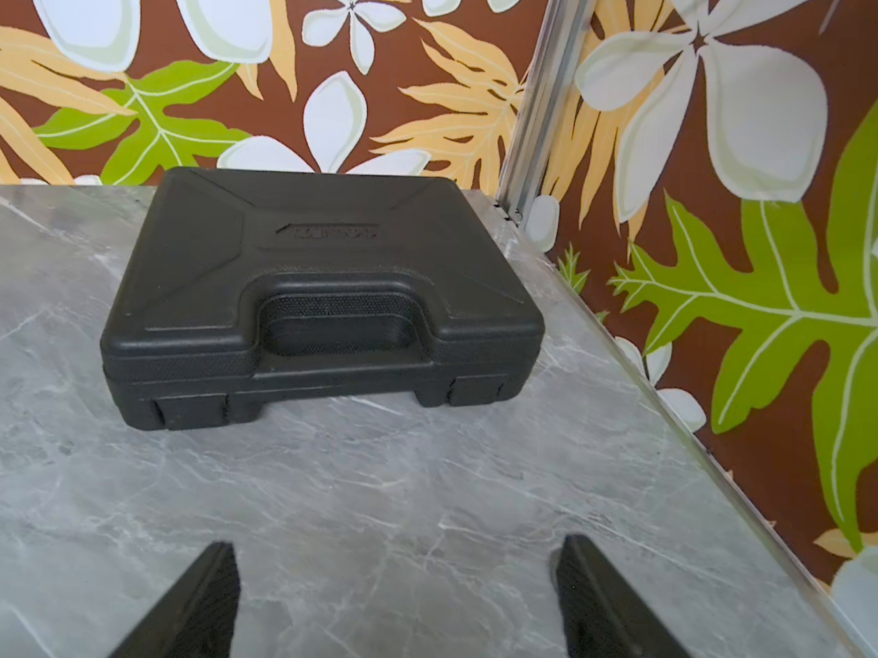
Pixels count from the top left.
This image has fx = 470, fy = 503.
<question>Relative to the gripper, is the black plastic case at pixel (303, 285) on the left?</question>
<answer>Yes.</answer>
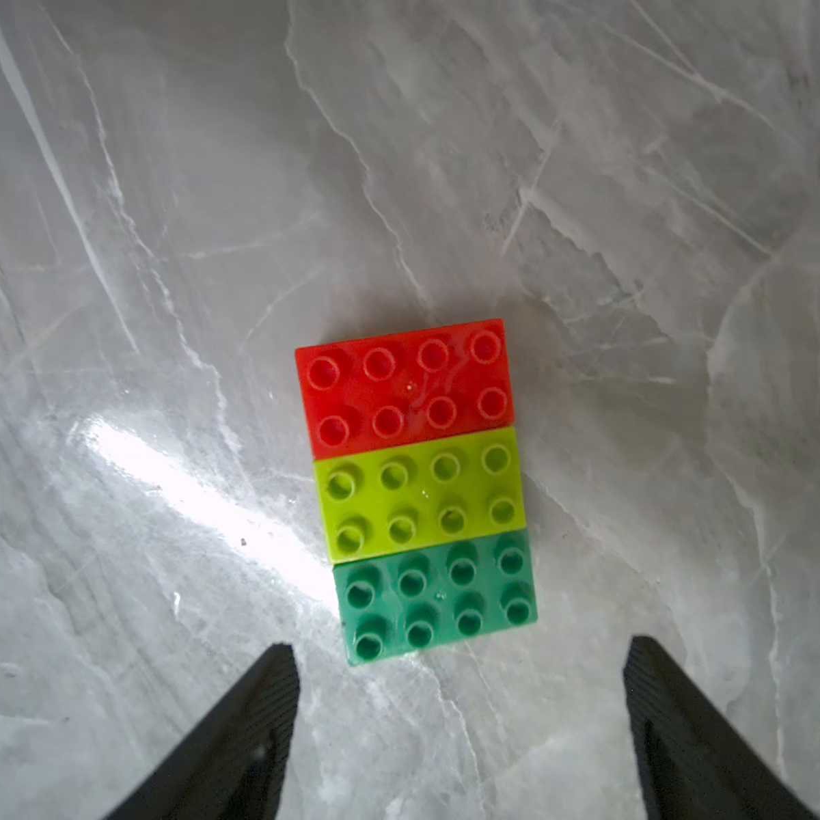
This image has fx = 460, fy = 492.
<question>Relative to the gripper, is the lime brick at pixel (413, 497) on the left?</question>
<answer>Yes.</answer>
